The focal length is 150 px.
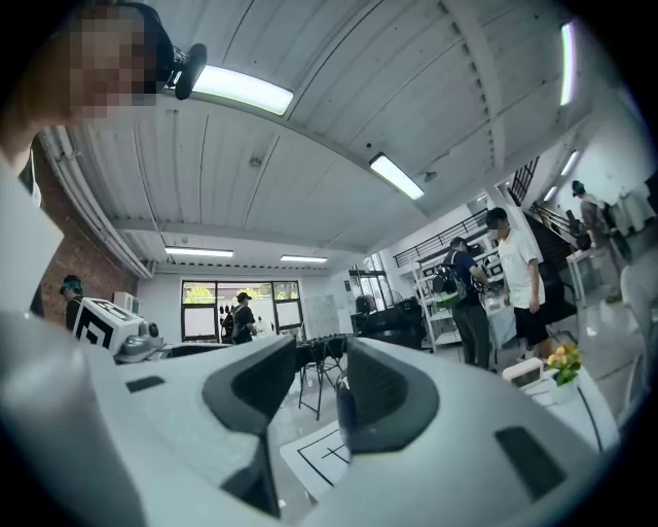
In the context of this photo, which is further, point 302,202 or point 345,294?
point 345,294

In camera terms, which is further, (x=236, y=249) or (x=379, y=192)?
(x=236, y=249)

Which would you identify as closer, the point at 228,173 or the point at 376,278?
the point at 228,173

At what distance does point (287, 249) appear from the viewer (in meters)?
3.669

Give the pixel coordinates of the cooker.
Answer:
(344,409)

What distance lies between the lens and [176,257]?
2.855 meters

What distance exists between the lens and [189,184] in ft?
4.826

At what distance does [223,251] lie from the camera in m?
2.448

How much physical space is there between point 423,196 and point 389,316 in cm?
257.6

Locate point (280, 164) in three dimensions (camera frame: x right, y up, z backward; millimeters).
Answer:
(-469, 1144, -1602)

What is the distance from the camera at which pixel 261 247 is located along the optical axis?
131.17 inches

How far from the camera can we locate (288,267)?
15.534ft

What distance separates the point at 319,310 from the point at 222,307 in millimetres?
2760

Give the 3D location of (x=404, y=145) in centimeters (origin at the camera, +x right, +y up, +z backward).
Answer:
(105.3, 146.7, -153.8)

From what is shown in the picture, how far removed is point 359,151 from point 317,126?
607 millimetres

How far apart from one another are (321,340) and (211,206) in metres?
2.409

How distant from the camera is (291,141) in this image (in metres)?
1.368

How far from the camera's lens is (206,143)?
43.75 inches
